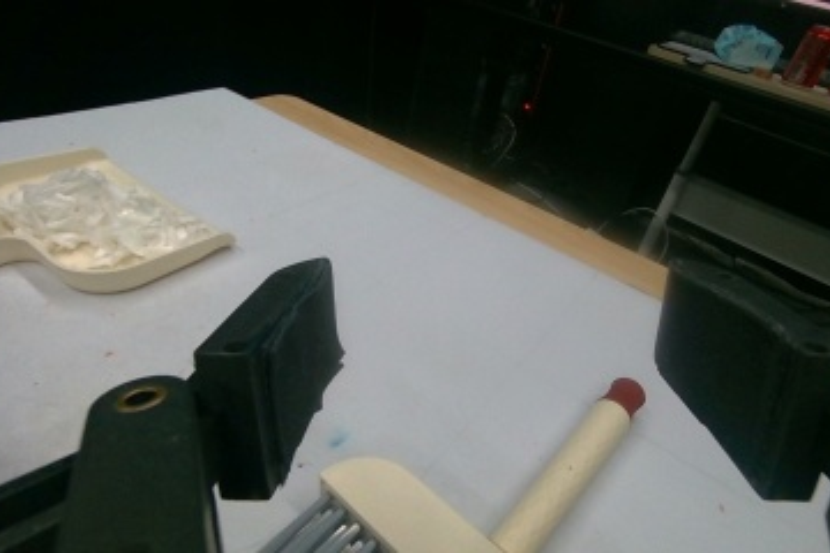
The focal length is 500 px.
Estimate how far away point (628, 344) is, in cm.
36.5
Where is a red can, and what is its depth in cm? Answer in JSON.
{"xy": [824, 38], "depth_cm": 95.7}
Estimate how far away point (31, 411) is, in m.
0.239
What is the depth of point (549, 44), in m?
1.084
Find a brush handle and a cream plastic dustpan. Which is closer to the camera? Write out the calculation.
Brush handle: pixel (554, 489), depth ≈ 23.5 cm
Cream plastic dustpan: pixel (1, 247), depth ≈ 30.8 cm
Compare the depths: 23.5 < 30.8
Closer to the camera: brush handle
